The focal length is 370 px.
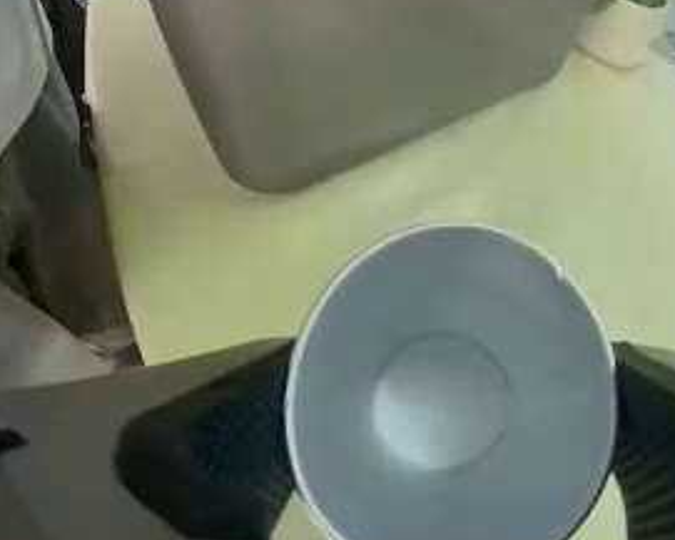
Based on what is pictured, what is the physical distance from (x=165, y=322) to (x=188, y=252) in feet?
0.152

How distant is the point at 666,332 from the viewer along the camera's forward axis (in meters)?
0.183

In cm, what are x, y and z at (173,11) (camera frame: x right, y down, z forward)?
(-7.9, -10.4, 14.0)

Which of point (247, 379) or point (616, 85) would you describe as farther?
point (616, 85)

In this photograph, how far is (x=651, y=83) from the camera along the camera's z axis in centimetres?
28.0

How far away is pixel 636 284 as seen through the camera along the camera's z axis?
200mm

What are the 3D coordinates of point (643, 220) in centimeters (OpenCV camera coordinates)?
(22.5, -2.5, 21.7)

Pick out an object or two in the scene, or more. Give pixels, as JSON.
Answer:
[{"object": "cup", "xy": [432, 364]}]

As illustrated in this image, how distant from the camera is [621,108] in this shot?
0.879ft

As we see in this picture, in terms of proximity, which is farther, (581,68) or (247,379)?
(581,68)

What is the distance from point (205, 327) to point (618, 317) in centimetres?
24.9

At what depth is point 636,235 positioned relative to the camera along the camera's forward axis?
0.701 ft

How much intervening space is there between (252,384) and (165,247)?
0.207m

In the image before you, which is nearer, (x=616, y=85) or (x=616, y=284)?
(x=616, y=284)

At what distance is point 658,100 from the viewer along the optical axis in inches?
10.50

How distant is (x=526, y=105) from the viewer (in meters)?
0.280

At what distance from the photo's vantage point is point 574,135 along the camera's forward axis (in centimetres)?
25.9

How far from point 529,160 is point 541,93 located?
0.320 ft
